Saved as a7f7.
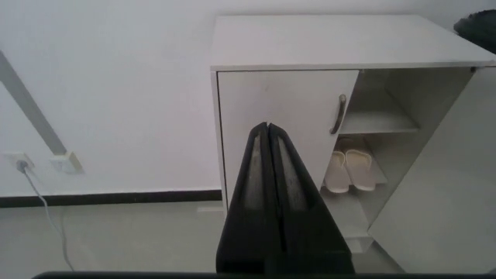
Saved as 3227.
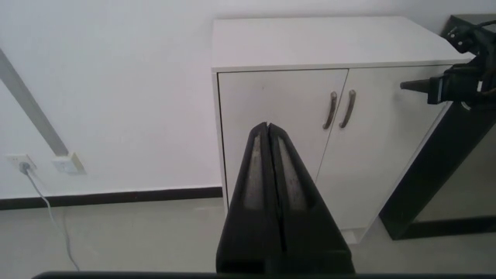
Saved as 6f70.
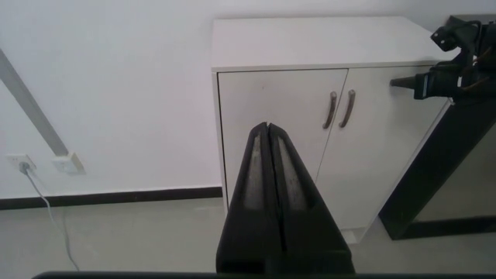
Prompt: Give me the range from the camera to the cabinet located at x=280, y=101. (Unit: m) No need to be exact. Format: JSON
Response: {"estimate_m": 0.49}

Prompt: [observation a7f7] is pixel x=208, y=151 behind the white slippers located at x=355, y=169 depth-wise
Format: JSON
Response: {"estimate": true}

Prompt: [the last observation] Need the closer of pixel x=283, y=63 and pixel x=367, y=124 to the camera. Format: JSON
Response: {"estimate": "pixel x=283, y=63"}

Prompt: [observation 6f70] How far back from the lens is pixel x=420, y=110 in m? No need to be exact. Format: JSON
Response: {"estimate_m": 0.55}

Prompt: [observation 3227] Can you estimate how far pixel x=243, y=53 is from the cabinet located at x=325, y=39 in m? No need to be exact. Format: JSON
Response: {"estimate_m": 0.19}

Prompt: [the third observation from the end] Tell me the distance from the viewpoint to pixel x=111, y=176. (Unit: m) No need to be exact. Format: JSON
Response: {"estimate_m": 0.97}

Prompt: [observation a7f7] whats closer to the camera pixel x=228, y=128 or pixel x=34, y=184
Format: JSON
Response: {"estimate": "pixel x=228, y=128"}

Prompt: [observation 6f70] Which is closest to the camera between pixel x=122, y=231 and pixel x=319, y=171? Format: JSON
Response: {"estimate": "pixel x=319, y=171"}

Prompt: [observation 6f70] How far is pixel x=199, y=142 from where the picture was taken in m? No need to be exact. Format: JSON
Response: {"estimate_m": 0.91}

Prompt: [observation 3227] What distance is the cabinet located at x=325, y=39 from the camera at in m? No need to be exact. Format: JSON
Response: {"estimate_m": 0.53}

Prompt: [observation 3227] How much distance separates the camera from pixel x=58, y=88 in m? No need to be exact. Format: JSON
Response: {"estimate_m": 0.73}

